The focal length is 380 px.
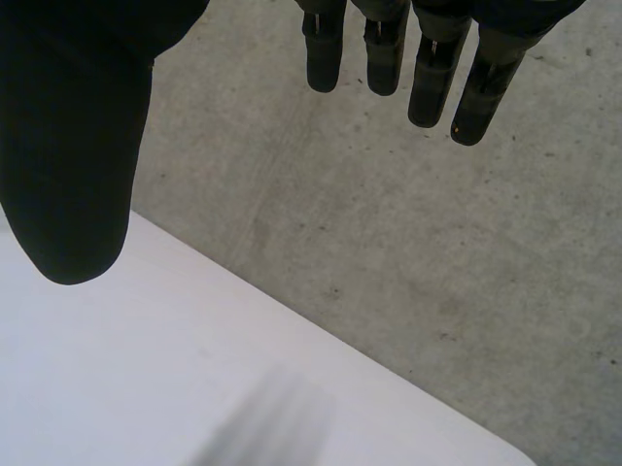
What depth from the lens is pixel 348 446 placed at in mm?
458

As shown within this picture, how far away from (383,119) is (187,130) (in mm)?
384

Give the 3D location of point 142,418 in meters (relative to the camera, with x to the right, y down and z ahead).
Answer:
(-0.158, 0.181, 0.362)

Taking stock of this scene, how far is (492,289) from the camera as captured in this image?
62.7cm

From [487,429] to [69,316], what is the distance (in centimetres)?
67.0

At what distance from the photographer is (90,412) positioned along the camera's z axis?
1.131ft

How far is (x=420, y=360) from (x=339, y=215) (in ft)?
0.97

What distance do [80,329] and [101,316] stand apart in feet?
0.13

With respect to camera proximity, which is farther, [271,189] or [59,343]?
[271,189]

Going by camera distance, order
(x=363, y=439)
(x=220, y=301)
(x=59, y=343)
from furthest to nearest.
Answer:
(x=220, y=301), (x=363, y=439), (x=59, y=343)

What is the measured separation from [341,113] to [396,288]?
322mm

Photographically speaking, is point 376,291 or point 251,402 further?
point 376,291

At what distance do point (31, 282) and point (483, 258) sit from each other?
2.116 ft

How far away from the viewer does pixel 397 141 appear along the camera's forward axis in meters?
0.65

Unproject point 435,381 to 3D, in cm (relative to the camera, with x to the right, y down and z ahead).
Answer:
(22.6, 26.7, 67.1)

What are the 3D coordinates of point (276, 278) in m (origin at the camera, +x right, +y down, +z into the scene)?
(-0.060, 0.093, 0.738)

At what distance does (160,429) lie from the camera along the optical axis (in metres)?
0.36

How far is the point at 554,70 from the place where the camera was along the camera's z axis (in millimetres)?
566

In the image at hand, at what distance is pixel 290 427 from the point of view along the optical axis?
442 millimetres

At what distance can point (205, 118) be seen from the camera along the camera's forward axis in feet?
2.44

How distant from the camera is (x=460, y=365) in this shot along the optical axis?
0.66m

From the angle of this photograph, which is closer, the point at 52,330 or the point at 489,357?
the point at 52,330

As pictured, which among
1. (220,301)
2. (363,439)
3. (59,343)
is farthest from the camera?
(220,301)
